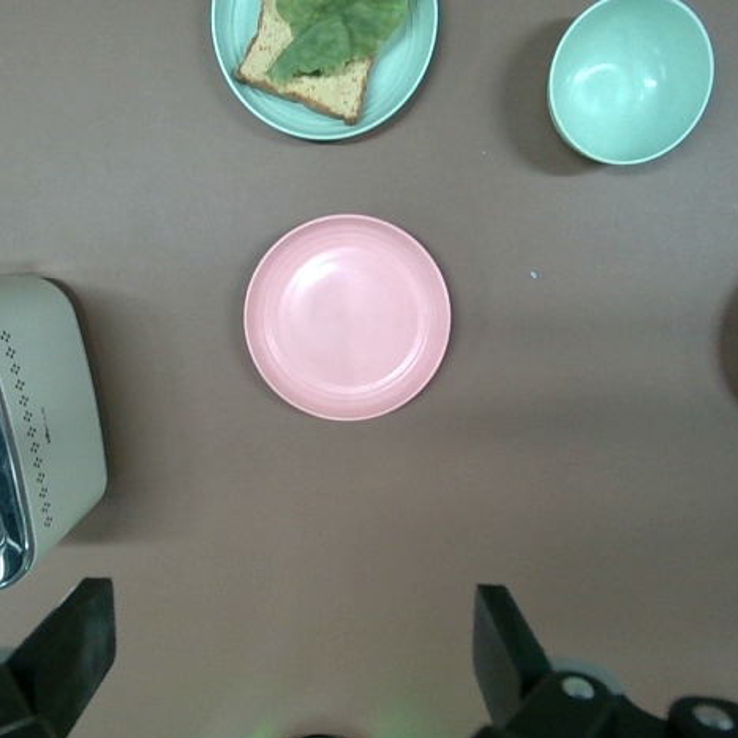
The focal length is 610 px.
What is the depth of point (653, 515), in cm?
64.3
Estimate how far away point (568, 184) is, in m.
0.576
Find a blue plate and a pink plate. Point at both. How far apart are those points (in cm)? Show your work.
Blue plate: pixel (400, 67), depth ≈ 55.1 cm
Pink plate: pixel (348, 308), depth ≈ 60.7 cm
Difference across the image ≈ 21.7 cm
Depth difference = 60.7 - 55.1 = 5.6 cm
Distance = √(difference across the image² + depth difference²) = √(21.7² + 5.6²) = 22.4 cm
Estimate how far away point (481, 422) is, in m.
0.629
